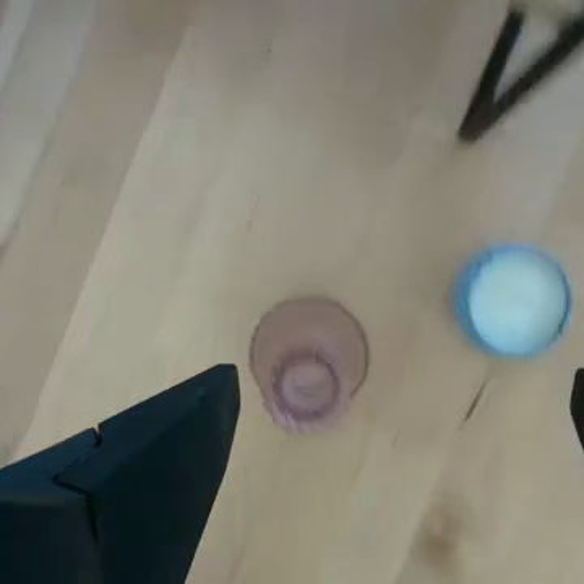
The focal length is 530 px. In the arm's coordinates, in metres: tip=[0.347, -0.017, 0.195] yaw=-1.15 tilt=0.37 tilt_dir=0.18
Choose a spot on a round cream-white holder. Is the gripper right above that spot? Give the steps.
Round cream-white holder: at (516, 300)
Spot straight below the gripper: (341, 333)
Gap right in the picture ≈ 0.095 m
Gap up in the picture ≈ 0.019 m
Picture right, in the arm's axes = (cos(yaw), sin(yaw)) = (cos(-1.15), sin(-1.15)) = (0.408, -0.913)
Picture up, in the arm's axes = (-sin(yaw), cos(yaw)) = (0.913, 0.408)
Move = gap right × picture right + gap up × picture up = 0.095 × (0.408, -0.913) + 0.019 × (0.913, 0.408) = (0.056, -0.079) m
Goal = tip + move = (0.347, -0.017) + (0.056, -0.079) = (0.403, -0.096) m
Distance to move = √(0.056² + (-0.079)²) = 0.097 m
Lined up (within 0.02 m)? 0.097 ≥ 0.02, so no
